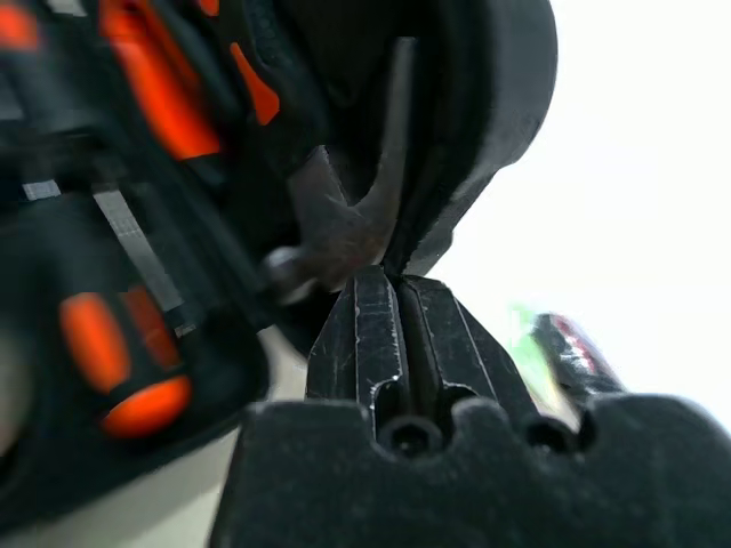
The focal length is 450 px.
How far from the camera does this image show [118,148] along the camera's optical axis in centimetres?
17.7

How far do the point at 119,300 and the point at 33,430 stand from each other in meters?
0.041

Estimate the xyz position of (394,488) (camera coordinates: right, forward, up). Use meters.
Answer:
(0.004, 0.051, -0.024)

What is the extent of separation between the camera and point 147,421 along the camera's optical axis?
133 mm

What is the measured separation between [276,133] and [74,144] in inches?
3.48

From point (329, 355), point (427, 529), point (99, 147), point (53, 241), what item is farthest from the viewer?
point (99, 147)

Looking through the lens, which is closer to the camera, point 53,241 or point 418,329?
point 418,329

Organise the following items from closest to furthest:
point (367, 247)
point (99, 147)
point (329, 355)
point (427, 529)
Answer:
point (427, 529) → point (329, 355) → point (367, 247) → point (99, 147)

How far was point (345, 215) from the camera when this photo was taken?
12.1cm

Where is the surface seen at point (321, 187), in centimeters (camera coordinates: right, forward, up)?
(-1.1, 12.8, 2.4)

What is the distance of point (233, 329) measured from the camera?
0.528 feet

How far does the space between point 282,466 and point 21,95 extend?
0.193 meters

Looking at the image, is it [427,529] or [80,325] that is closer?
[427,529]

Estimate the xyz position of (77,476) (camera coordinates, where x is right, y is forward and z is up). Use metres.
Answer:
(-0.078, 0.124, -0.056)

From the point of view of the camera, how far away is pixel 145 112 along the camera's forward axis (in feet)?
0.579

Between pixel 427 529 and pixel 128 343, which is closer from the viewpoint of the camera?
pixel 427 529

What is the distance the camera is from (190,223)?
167 millimetres

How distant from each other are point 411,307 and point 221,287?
0.328ft

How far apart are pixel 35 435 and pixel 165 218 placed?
0.264 ft

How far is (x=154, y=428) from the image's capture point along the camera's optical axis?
135 millimetres

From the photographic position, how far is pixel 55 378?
126 mm

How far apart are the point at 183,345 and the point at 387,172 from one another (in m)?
0.092

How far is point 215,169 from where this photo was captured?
0.551ft
